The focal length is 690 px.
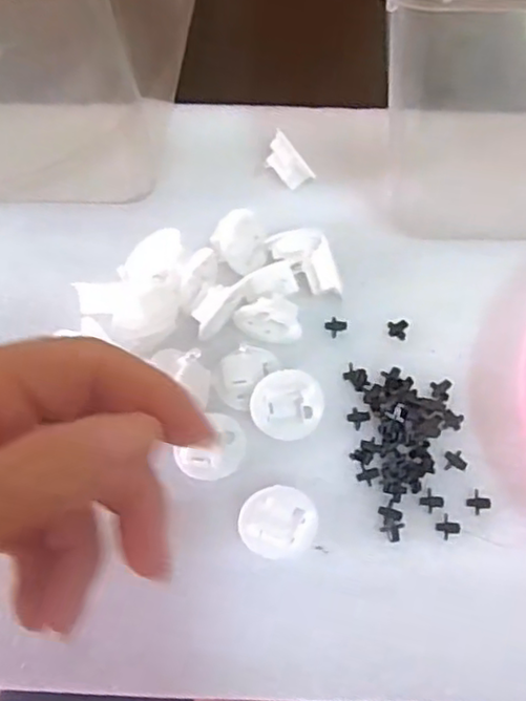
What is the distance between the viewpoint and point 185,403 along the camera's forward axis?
8.75 inches

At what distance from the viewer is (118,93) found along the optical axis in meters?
0.433

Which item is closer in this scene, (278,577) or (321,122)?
(278,577)

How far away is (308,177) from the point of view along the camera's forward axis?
38.5cm

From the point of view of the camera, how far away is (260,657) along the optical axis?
0.284m

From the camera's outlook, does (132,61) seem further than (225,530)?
Yes

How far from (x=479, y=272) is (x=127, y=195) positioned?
0.670 feet

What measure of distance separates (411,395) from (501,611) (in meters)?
0.104

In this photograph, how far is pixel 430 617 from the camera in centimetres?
27.9

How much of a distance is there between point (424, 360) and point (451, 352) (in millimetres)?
14

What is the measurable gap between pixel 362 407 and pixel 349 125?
17.4 centimetres

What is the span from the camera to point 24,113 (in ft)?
1.399

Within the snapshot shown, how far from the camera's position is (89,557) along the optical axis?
0.215m

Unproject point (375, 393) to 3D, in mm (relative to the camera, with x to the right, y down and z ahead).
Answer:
(54, 22, 325)

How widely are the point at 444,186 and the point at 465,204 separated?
15mm

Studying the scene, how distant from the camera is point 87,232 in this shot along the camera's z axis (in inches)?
16.30

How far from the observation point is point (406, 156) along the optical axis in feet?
1.266

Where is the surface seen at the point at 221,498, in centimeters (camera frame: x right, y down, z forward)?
(-1.8, 6.9, 31.2)

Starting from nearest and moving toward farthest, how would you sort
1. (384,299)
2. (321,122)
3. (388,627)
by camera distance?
(388,627) < (384,299) < (321,122)

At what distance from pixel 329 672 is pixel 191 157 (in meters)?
0.290

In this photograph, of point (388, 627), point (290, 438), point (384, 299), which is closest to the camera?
point (388, 627)

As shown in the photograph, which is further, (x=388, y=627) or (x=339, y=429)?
(x=339, y=429)

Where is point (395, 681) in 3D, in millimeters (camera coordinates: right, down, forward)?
(55, 138, 271)
